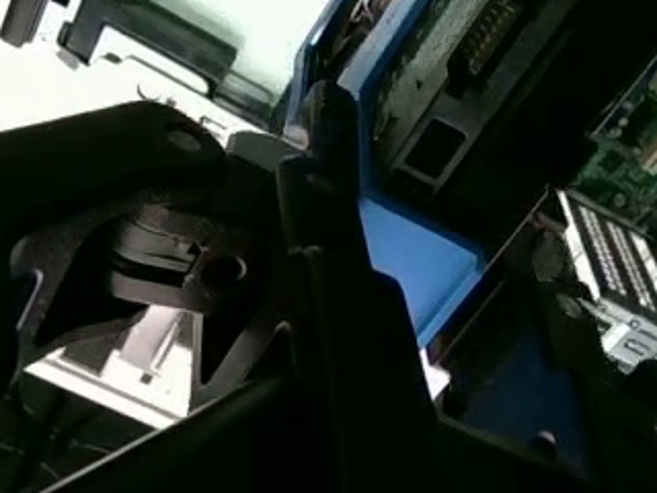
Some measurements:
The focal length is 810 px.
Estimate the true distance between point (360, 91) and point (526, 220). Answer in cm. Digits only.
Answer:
4.2
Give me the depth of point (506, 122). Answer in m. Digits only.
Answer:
0.129
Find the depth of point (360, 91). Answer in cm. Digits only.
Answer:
15.7
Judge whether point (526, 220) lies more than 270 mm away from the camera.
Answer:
no
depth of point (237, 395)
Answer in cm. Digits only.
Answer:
8.4
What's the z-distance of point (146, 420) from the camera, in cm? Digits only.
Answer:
63.5
